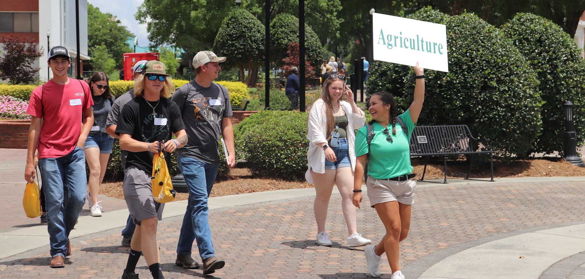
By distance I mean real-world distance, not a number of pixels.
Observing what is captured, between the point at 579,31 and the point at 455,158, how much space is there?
45350mm

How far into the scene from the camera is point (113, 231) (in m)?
6.46

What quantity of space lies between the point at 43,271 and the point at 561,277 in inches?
178

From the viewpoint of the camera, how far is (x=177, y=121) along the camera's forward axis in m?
4.57

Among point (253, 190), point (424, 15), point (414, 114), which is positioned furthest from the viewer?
point (424, 15)

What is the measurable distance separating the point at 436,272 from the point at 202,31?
3891 cm

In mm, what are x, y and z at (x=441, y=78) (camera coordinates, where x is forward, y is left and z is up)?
(10555, -2828, 1161)

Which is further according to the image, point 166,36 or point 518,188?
point 166,36

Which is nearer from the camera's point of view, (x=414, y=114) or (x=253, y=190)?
(x=414, y=114)

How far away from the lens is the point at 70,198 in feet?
17.0

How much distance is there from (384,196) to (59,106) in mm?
3050

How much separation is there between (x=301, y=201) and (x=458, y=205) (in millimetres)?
2300

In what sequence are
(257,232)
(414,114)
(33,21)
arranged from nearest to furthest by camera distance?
(414,114), (257,232), (33,21)

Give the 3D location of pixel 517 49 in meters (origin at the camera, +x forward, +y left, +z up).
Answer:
(10.93, -4.42, 1.77)

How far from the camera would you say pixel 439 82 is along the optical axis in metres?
10.5

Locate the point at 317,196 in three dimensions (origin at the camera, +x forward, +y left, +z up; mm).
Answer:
(5918, -268, -605)

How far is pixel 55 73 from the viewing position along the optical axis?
514 centimetres

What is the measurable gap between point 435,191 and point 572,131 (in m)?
4.43

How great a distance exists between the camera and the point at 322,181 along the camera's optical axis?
19.0 ft

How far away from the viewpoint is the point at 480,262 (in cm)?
521

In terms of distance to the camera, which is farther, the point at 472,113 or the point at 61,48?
the point at 472,113

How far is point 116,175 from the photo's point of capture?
980cm

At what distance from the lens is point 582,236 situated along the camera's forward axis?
20.6 feet
